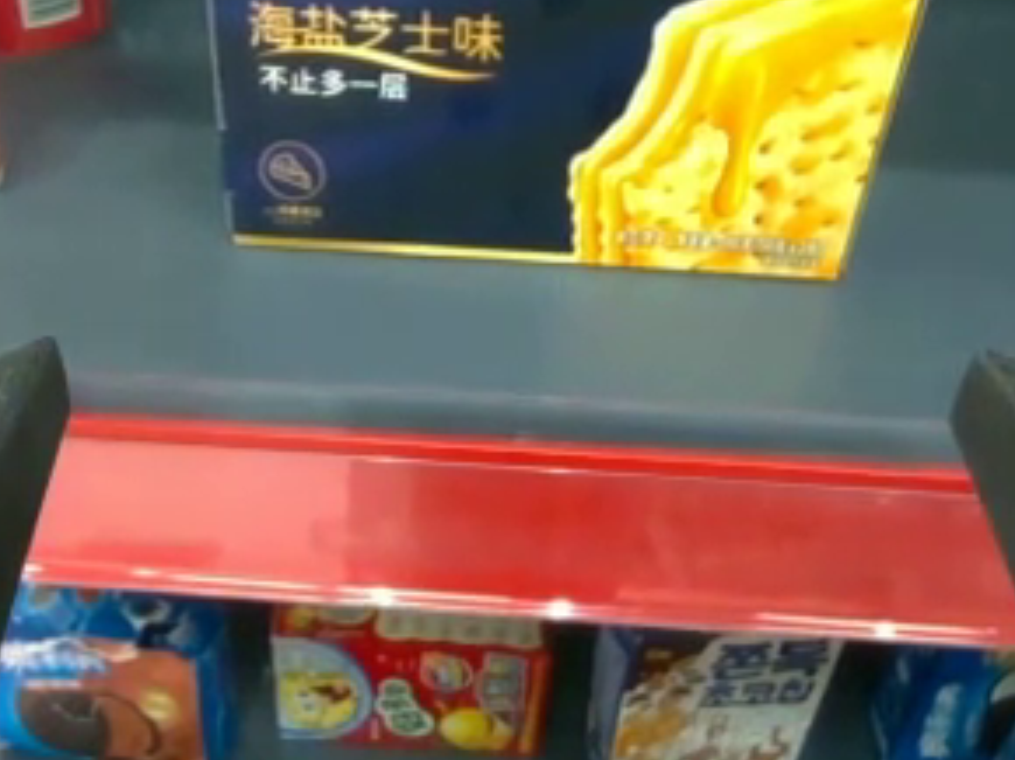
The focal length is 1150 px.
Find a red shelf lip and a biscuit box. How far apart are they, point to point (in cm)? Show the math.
Red shelf lip: pixel (586, 534), depth ~ 23.9 cm
Biscuit box: pixel (565, 1), depth ~ 24.2 cm
Offset across the image ~ 11.2 cm
Depth offset = 24.2 - 23.9 = 0.3 cm
Distance = sqrt(offset across the image**2 + depth offset**2) = sqrt(11.2**2 + 0.3**2) = 11.2 cm
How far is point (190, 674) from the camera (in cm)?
56.4
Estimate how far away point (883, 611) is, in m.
0.239
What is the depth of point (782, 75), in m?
0.246
